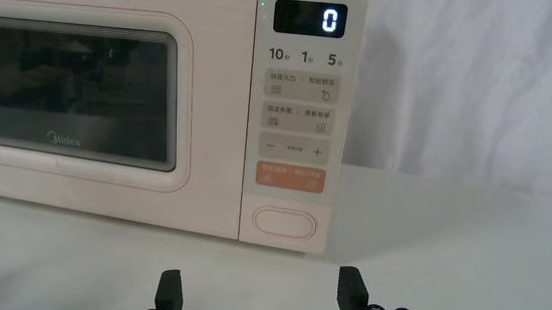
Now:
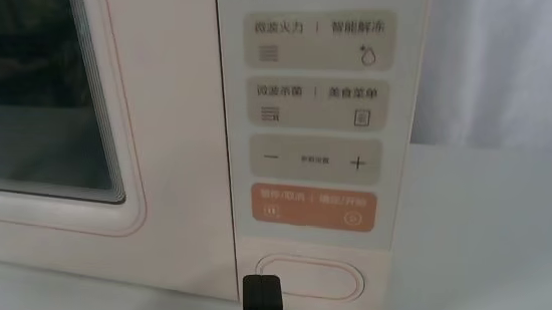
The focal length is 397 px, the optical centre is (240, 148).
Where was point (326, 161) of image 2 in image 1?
[301, 149]
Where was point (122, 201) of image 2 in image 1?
[173, 169]
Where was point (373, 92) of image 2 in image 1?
[327, 114]
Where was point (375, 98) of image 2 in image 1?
[328, 118]
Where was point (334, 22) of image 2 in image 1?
[310, 78]
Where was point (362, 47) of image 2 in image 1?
[323, 91]
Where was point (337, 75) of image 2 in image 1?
[310, 104]
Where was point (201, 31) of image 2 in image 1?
[242, 74]
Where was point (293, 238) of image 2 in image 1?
[277, 196]
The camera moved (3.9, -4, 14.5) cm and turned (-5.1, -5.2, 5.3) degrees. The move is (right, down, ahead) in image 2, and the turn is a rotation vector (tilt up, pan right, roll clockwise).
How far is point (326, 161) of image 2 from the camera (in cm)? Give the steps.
In image 1: (301, 149)
Lens distortion: small
Corrected for the turn = (301, 149) rotated by (5.1, 5.2, -5.3) degrees = (337, 106)
Parallax in y = 106 - 161 = -55 px
Pixels from centre = 106 - 148 = -42 px
Depth = (focal length * move down - pixels from centre * move ahead) / parallax = (397 * (-4) - (-42) * 14.5) / (-55) = (-1588 - (-609)) / (-55) = -979 / (-55) = 17.8 cm
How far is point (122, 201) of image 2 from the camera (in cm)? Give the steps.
In image 1: (173, 169)
Lens distortion: small
Corrected for the turn = (173, 169) rotated by (5.1, 5.2, -5.3) degrees = (210, 138)
Parallax in x = 210 - 122 = 88 px
Pixels from centre = 210 - 240 = -30 px
Depth = (focal length * move right - pixels from centre * move ahead) / parallax = (397 * 3.9 - (-30) * 14.5) / 88 = (1548.3 - (-435)) / 88 = 1983.3 / 88 = 22.5 cm
